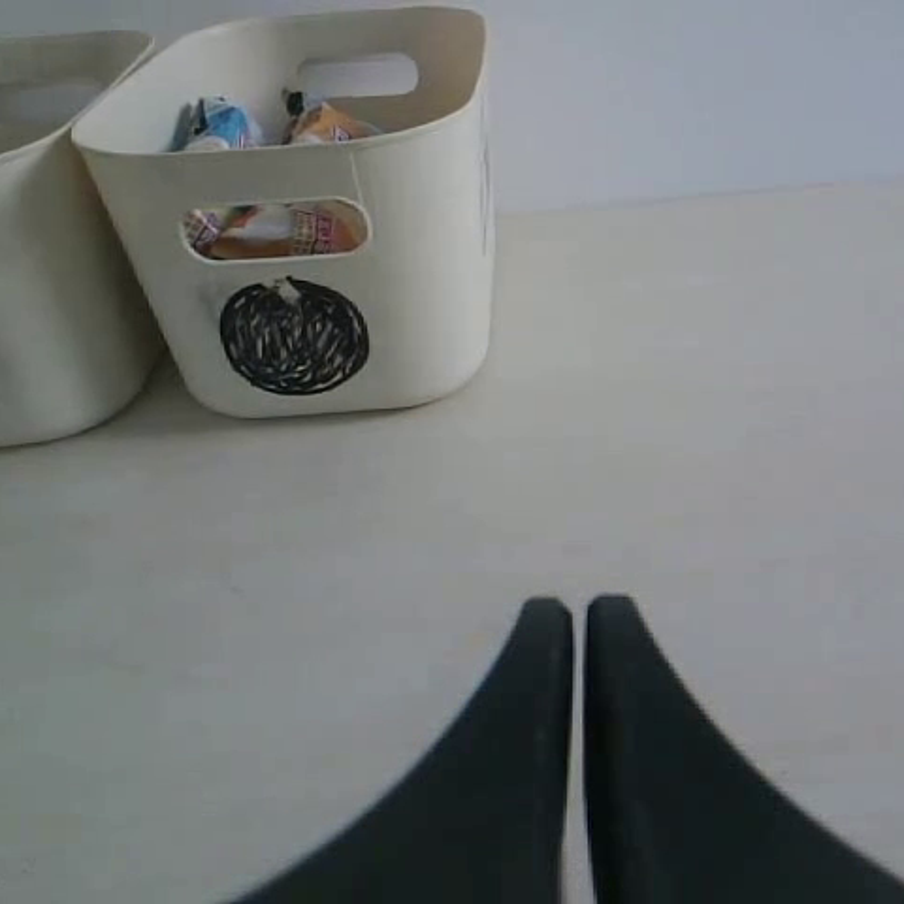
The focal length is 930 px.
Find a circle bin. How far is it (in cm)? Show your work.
Position in the image: (377, 324)
Edge pixels: (118, 228), (488, 201)
Span in the image = sqrt((488 - 118)**2 + (228 - 201)**2) = 371 px
True span ~ 16.5 cm
Distance from the camera = focal length * true span / span in the image = 930 * 16.5 / 371 = 41.4 cm
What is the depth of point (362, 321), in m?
0.432
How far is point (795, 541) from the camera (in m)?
0.380
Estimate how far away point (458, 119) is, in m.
0.404
